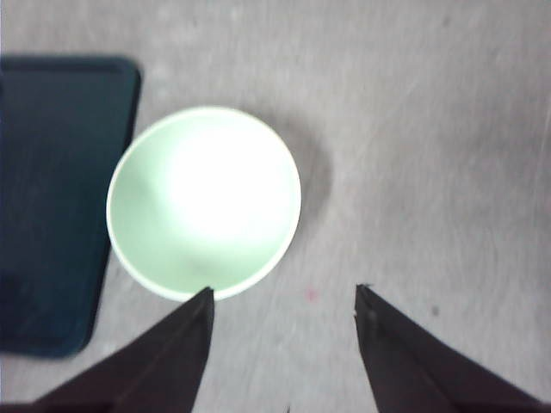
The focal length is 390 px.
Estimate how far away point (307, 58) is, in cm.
33.9
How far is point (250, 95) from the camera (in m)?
0.34
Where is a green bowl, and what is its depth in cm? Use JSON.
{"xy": [203, 197], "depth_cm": 32.5}
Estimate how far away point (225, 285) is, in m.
0.26
